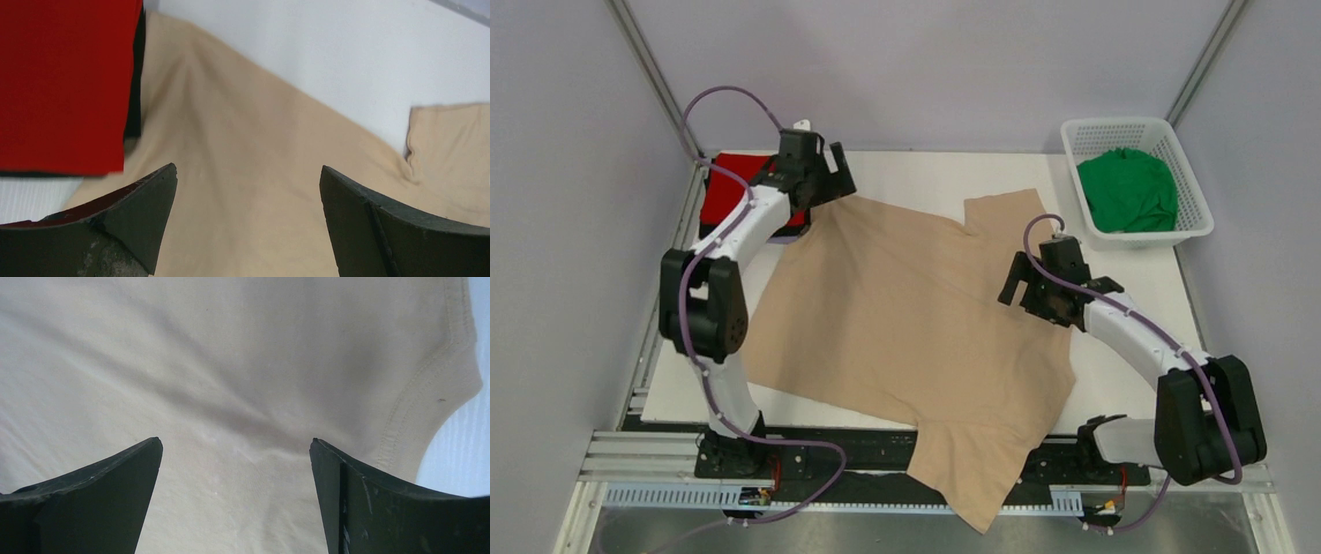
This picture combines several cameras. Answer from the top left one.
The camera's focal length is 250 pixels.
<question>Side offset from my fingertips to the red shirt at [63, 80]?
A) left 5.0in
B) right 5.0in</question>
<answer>A</answer>
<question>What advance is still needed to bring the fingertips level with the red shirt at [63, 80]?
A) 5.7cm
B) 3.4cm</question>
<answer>A</answer>
